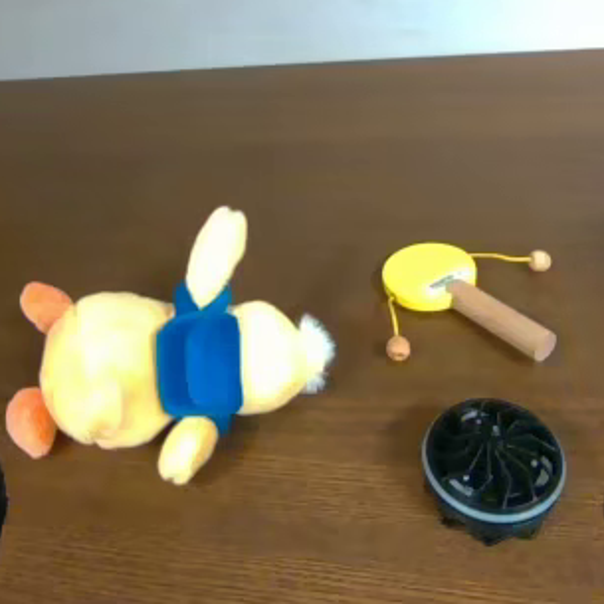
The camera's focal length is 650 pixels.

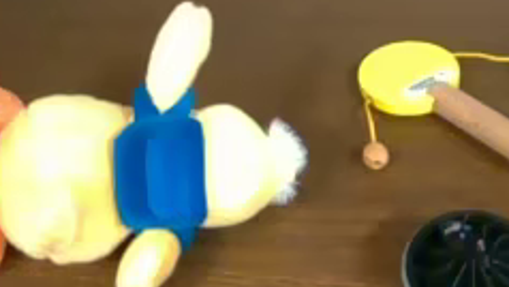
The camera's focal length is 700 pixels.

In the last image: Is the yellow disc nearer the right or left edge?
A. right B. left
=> A
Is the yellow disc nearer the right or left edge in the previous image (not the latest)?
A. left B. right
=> B
